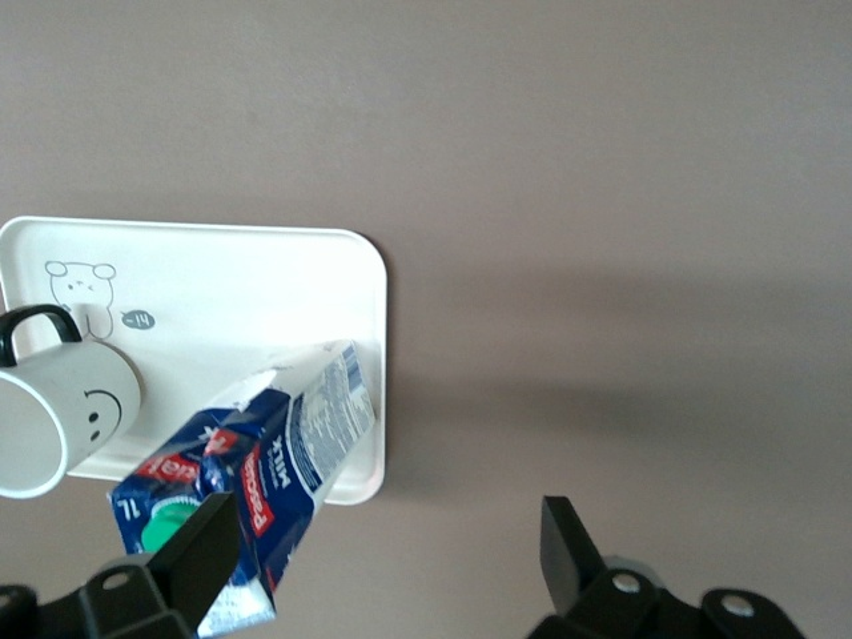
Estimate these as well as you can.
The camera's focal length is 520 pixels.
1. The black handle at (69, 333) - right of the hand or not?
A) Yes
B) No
B)
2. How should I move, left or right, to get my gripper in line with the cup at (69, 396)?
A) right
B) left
B)
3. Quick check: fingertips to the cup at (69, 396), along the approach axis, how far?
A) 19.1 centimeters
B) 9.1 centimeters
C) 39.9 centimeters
A)
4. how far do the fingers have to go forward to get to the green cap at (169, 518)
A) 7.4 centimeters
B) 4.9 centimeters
B)
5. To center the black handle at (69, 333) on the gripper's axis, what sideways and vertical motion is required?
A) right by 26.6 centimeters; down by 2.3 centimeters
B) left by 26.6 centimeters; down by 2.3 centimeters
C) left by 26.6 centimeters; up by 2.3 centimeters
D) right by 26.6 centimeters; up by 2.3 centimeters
C)
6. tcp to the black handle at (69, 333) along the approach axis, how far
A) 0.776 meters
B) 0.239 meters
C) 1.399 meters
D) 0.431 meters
B)
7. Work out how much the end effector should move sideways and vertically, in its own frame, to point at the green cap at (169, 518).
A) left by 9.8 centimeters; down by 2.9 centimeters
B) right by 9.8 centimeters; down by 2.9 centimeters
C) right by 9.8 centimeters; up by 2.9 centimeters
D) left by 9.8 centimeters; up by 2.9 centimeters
A)
